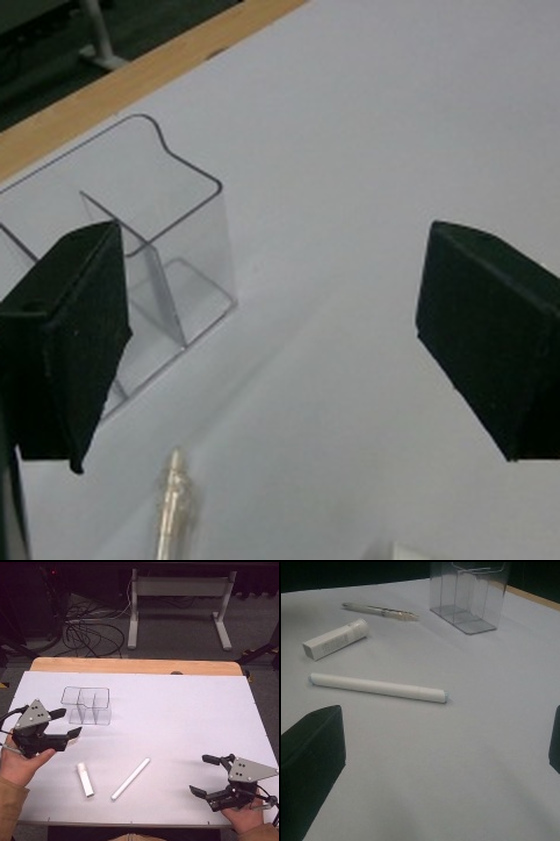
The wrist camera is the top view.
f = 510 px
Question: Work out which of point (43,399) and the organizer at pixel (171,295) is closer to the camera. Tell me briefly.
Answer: Going with point (43,399).

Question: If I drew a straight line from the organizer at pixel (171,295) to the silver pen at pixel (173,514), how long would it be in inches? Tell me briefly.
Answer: Around 3.8in.

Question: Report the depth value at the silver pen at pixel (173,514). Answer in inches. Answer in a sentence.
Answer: It's 8.5in away.

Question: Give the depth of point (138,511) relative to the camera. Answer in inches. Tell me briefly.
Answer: About 8.7in from the camera.

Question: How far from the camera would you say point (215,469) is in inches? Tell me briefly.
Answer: About 9.1in from the camera.

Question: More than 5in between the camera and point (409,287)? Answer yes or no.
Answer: yes

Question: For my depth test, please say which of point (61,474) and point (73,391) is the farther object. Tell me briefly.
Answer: Point (61,474).

